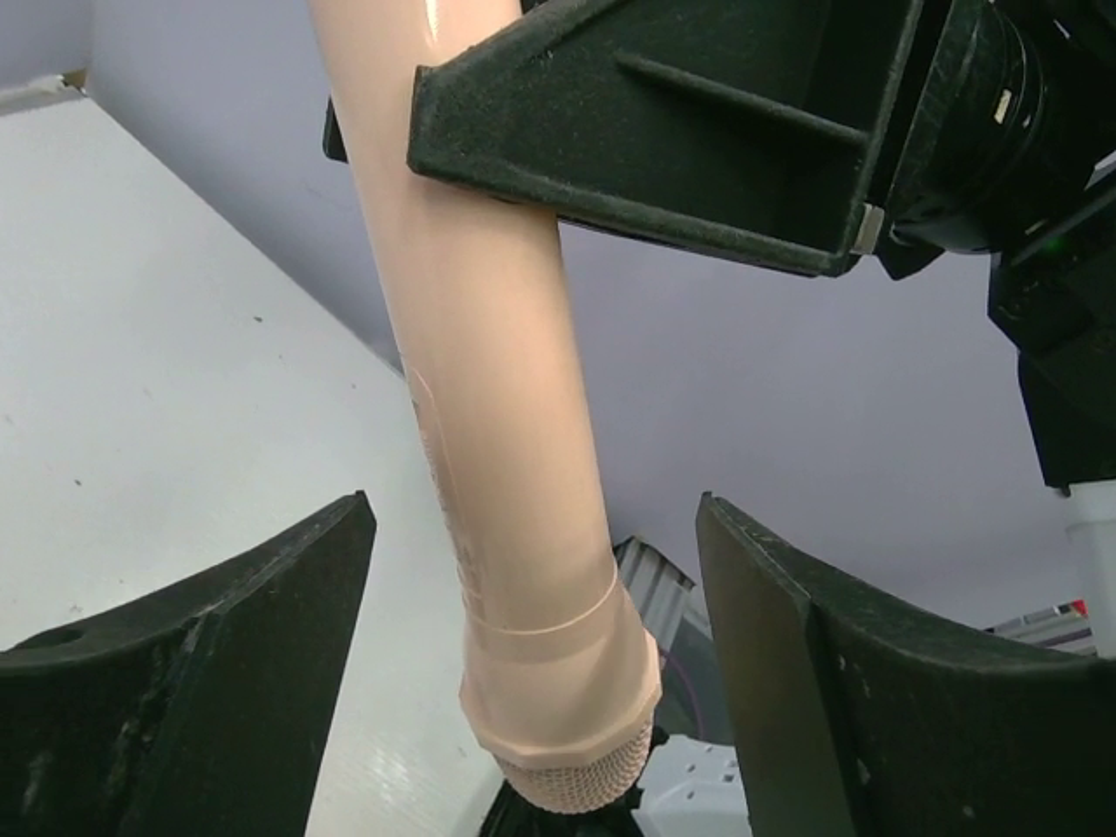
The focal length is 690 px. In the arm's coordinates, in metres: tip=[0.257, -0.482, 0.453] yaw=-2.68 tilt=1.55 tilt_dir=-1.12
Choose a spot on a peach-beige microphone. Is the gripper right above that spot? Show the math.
Peach-beige microphone: at (560, 684)
Where the gripper would land: (533, 512)
Offset right in the picture ≈ 0.015 m
Offset up in the picture ≈ -0.031 m
Picture right, in the arm's axes = (cos(yaw), sin(yaw)) = (cos(-2.68), sin(-2.68)) = (-0.895, -0.445)
Picture up, in the arm's axes = (-sin(yaw), cos(yaw)) = (0.445, -0.895)
Move = offset right · picture right + offset up · picture up = 0.015 · (-0.895, -0.445) + (-0.031) · (0.445, -0.895) = (-0.027, 0.021) m
New position = tip + move = (0.257, -0.482) + (-0.027, 0.021) = (0.230, -0.461) m
Distance to move = √((-0.027)² + 0.021²) = 0.034 m
Lined up (within 0.02 m)? 0.034 ≥ 0.02, so no
